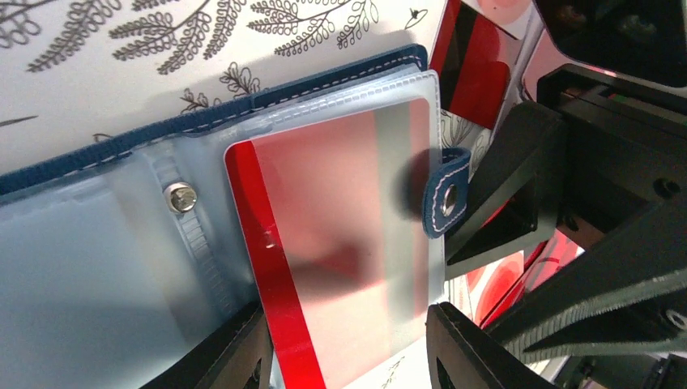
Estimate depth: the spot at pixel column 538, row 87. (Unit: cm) ~14.7 centimetres
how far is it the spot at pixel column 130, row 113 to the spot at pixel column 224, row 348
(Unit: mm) ~48 millimetres
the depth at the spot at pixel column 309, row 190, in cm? ~8.6 centimetres
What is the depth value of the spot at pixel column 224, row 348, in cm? ~6.8 centimetres
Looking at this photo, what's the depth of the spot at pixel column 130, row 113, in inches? ~2.6 inches
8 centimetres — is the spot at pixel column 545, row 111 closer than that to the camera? no
